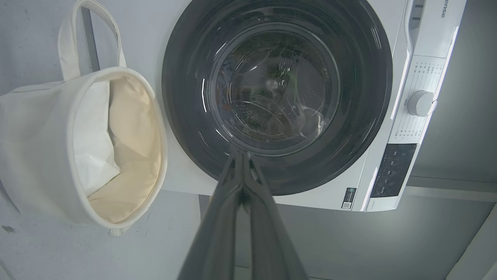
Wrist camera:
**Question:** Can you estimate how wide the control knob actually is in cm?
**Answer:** 6.6 centimeters

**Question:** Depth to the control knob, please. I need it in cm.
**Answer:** 42.5 centimeters

